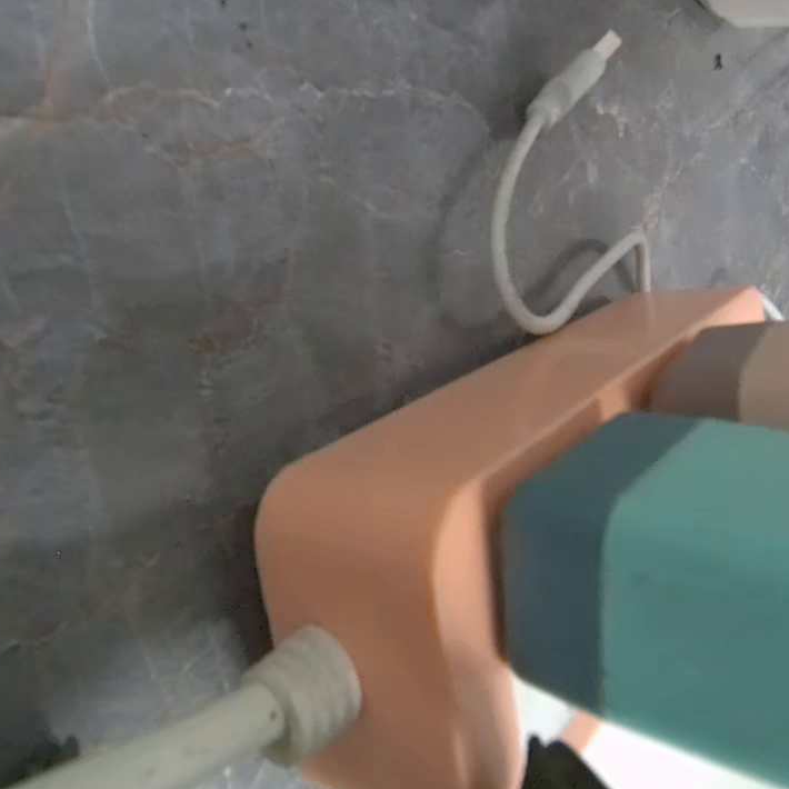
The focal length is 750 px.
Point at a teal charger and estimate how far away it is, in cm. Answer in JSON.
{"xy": [750, 583], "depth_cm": 7.7}
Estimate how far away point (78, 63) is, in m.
0.102
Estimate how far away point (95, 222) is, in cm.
10.3
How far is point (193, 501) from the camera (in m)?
0.113
